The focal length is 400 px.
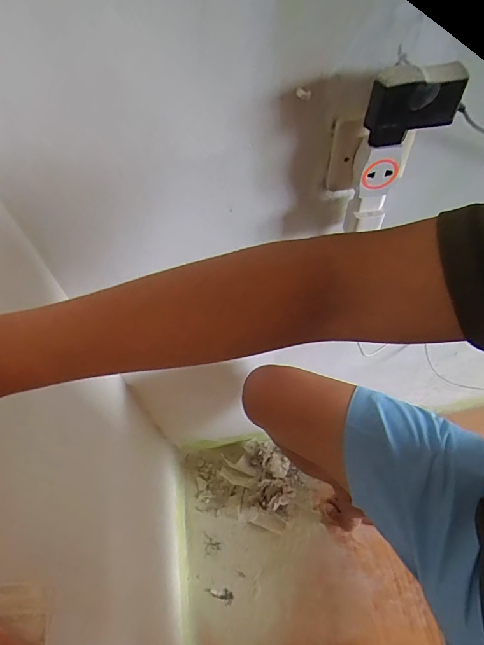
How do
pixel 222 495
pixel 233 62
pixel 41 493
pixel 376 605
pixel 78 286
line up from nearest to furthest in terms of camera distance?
1. pixel 233 62
2. pixel 78 286
3. pixel 41 493
4. pixel 376 605
5. pixel 222 495

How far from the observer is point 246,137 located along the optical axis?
0.375 meters

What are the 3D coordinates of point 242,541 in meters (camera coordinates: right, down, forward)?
(0.002, 0.536, 0.988)

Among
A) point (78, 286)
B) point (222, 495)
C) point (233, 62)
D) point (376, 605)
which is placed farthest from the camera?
point (222, 495)

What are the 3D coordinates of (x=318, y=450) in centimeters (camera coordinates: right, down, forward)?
(12.1, 20.4, 64.4)

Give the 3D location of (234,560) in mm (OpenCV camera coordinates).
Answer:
(-18, 571, 968)

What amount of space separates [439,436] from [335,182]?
0.362 m

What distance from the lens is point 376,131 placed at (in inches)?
13.53

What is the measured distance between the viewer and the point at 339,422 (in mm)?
631

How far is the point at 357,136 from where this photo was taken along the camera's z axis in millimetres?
388

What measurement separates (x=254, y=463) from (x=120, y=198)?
2.690ft

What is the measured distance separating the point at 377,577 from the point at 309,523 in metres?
0.184

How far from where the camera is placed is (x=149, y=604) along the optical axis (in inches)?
31.77

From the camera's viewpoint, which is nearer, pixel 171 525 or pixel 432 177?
pixel 432 177

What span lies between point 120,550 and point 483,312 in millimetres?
828

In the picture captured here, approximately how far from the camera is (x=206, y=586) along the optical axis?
0.942 metres

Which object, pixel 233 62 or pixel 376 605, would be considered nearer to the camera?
pixel 233 62

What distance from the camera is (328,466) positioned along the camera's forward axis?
0.644 meters

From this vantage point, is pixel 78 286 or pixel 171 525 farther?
pixel 171 525

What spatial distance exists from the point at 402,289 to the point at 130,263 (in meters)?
0.326

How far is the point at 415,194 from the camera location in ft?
1.577

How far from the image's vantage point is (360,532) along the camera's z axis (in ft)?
3.186

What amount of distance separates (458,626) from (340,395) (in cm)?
30.2
